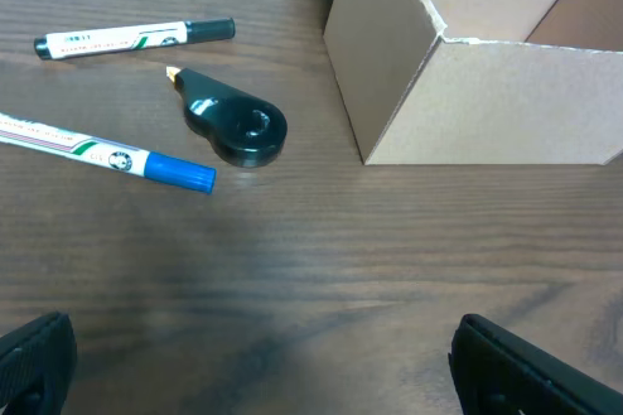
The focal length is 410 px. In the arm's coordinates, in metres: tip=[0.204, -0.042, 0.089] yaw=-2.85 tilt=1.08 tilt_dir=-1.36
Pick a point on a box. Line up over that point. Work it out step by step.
Box: at (497, 59)
Where the gripper would land: (220, 403)
Error right in the picture ≈ 0.118 m
Error up in the picture ≈ 0.139 m
Picture right, in the arm's axes = (cos(yaw), sin(yaw)) = (cos(-2.85), sin(-2.85)) = (-0.958, -0.287)
Picture up, in the arm's axes = (-sin(yaw), cos(yaw)) = (0.287, -0.958)
Move = error right · picture right + error up · picture up = 0.118 · (-0.958, -0.287) + 0.139 · (0.287, -0.958) = (-0.073, -0.167) m
New position = tip + move = (0.204, -0.042) + (-0.073, -0.167) = (0.131, -0.209) m
Length of the move = √((-0.073)² + (-0.167)²) = 0.182 m
Lined up to begin with (within 0.02 m)? 0.182 ≥ 0.02, so no
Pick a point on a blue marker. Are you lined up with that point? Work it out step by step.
Blue marker: at (28, 134)
Where the gripper would land: (220, 403)
Error right in the picture ≈ -0.116 m
Error up in the picture ≈ 0.128 m
Picture right, in the arm's axes = (cos(yaw), sin(yaw)) = (cos(-2.85), sin(-2.85)) = (-0.958, -0.287)
Picture up, in the arm's axes = (-sin(yaw), cos(yaw)) = (0.287, -0.958)
Move = error right · picture right + error up · picture up = -0.116 · (-0.958, -0.287) + 0.128 · (0.287, -0.958) = (0.148, -0.089) m
New position = tip + move = (0.204, -0.042) + (0.148, -0.089) = (0.352, -0.131) m
Length of the move = √(0.148² + (-0.089)²) = 0.173 m
Lined up (within 0.02 m)? 0.173 ≥ 0.02, so no
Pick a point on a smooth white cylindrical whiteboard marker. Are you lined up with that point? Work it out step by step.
Smooth white cylindrical whiteboard marker: at (59, 46)
Where the gripper would land: (220, 403)
Error right in the picture ≈ -0.121 m
Error up in the picture ≈ 0.206 m
Picture right, in the arm's axes = (cos(yaw), sin(yaw)) = (cos(-2.85), sin(-2.85)) = (-0.958, -0.287)
Picture up, in the arm's axes = (-sin(yaw), cos(yaw)) = (0.287, -0.958)
Move = error right · picture right + error up · picture up = -0.121 · (-0.958, -0.287) + 0.206 · (0.287, -0.958) = (0.175, -0.163) m
New position = tip + move = (0.204, -0.042) + (0.175, -0.163) = (0.379, -0.205) m
Length of the move = √(0.175² + (-0.163)²) = 0.239 m
Lined up (within 0.02 m)? 0.239 ≥ 0.02, so no
